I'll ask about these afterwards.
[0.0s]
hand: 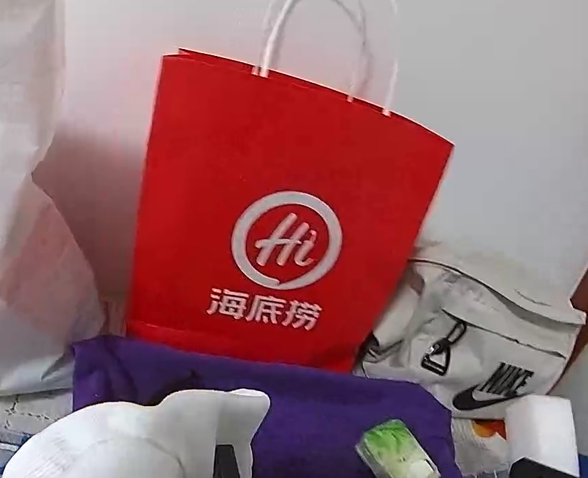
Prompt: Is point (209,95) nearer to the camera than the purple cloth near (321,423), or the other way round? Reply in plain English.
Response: Comparing how far the purple cloth near (321,423) and point (209,95) are from the camera, the nearer is point (209,95).

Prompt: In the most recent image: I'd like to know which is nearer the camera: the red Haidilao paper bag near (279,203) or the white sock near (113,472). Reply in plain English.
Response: Of the red Haidilao paper bag near (279,203) and the white sock near (113,472), the camera is closer to the white sock.

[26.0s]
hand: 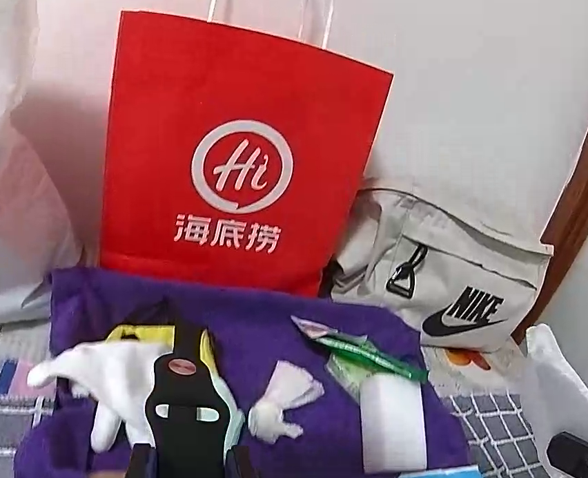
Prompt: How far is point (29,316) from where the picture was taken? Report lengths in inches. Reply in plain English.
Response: Relative to the camera, point (29,316) sits at a depth of 12.0 inches.

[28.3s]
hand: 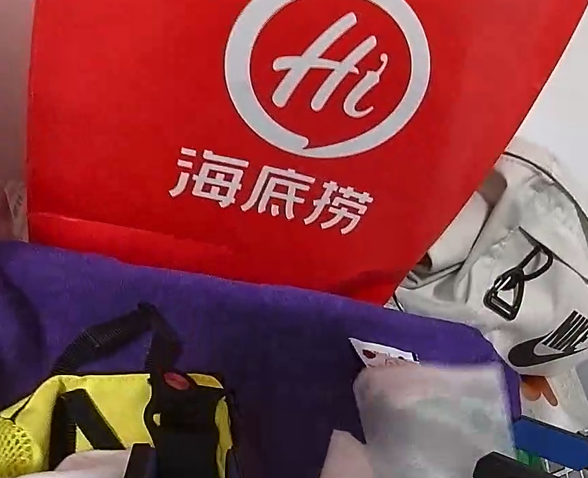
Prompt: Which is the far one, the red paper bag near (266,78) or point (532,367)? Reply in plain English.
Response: Measured from the camera, the farther of the red paper bag near (266,78) and point (532,367) is point (532,367).

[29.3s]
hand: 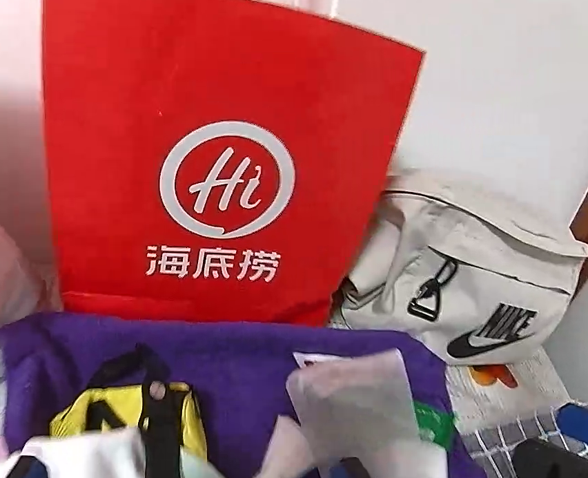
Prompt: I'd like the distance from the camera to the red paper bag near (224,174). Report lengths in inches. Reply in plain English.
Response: The distance between the camera and the red paper bag near (224,174) comes out to 10.3 inches.

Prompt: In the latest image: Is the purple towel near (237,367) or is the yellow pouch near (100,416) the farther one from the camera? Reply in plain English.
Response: Of the purple towel near (237,367) and the yellow pouch near (100,416), the one with the larger depth is the purple towel.

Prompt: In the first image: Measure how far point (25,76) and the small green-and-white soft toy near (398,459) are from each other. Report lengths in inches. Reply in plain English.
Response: A string stretched from point (25,76) to the small green-and-white soft toy near (398,459) would measure 15.5 inches.

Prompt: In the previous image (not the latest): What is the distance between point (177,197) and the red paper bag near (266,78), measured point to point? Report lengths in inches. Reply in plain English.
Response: The real-world distance between point (177,197) and the red paper bag near (266,78) is approximately 2.7 inches.

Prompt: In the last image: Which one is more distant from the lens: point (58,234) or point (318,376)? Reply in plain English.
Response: Depth comparison of point (58,234) and point (318,376): the farther is point (318,376).

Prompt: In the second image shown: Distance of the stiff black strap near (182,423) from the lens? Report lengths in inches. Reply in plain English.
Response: The picture puts the stiff black strap near (182,423) at a depth of 4.7 inches.

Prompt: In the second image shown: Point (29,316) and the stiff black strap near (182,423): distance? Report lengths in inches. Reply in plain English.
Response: The stiff black strap near (182,423) lies at a distance from point (29,316) of about 10.5 inches.

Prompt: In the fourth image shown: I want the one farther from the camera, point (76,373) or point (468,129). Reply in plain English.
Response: Of point (76,373) and point (468,129), the one sitting further away is point (468,129).

